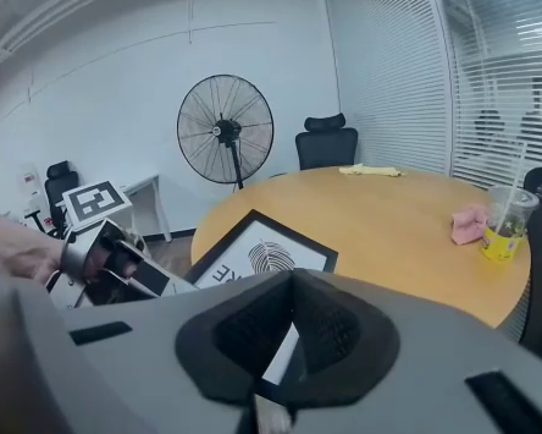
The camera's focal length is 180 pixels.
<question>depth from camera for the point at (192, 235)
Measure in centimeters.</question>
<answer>207.5 centimeters</answer>
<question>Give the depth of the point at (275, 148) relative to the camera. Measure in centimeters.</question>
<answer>170.8 centimeters</answer>
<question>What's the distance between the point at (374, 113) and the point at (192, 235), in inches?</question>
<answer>83.8 inches</answer>
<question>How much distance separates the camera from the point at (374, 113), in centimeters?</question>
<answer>100.6 centimeters</answer>
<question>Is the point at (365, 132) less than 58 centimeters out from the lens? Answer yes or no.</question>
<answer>no</answer>
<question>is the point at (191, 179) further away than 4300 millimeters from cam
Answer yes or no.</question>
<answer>no</answer>
